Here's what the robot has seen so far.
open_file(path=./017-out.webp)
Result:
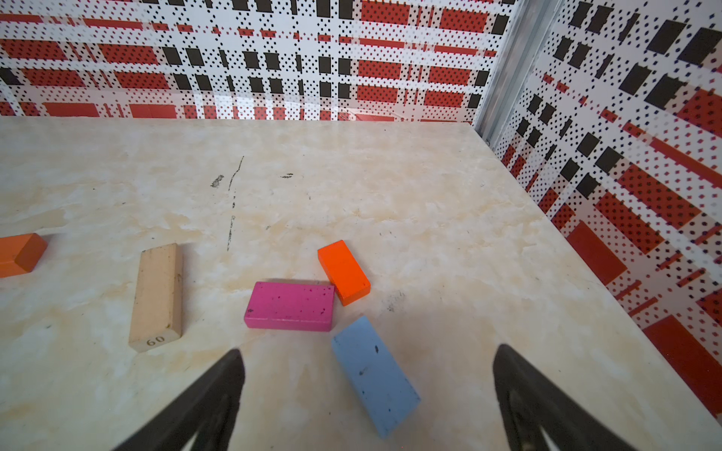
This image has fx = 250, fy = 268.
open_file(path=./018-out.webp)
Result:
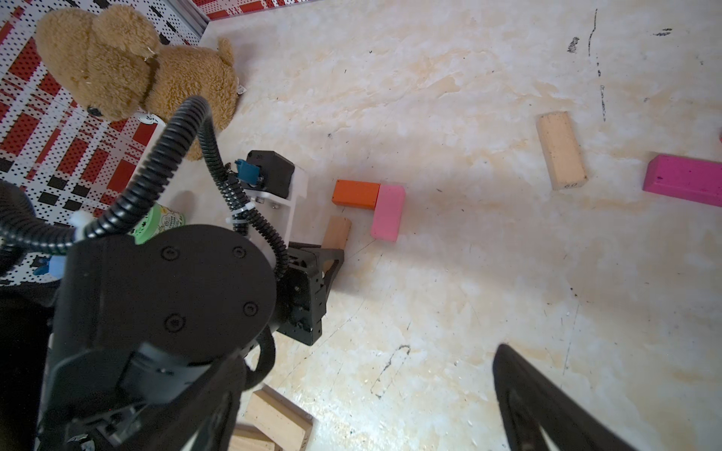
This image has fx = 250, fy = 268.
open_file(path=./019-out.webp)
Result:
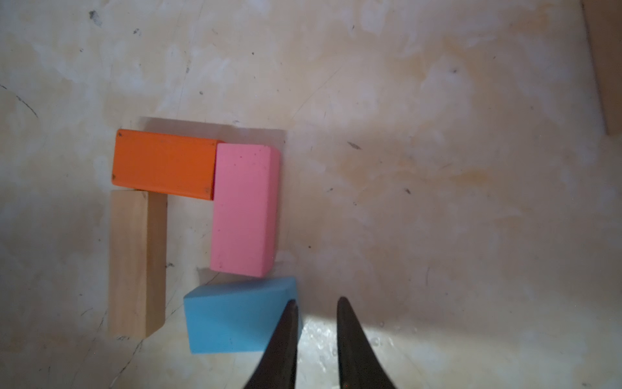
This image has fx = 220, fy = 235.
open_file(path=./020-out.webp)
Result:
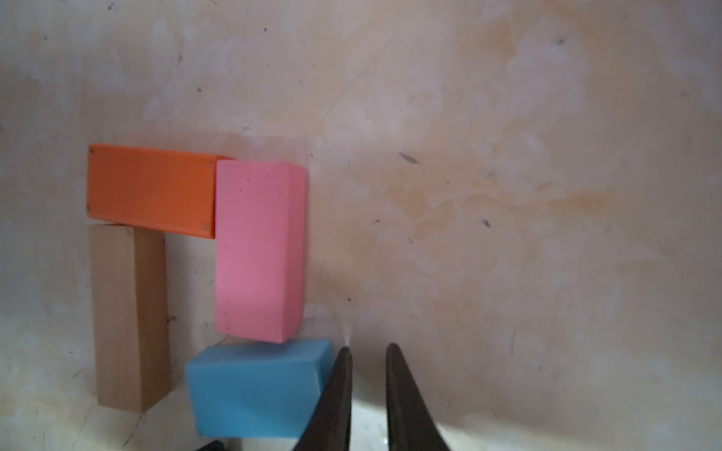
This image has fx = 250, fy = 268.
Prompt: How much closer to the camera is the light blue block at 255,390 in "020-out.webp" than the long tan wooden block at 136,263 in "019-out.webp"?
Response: 2.5 cm

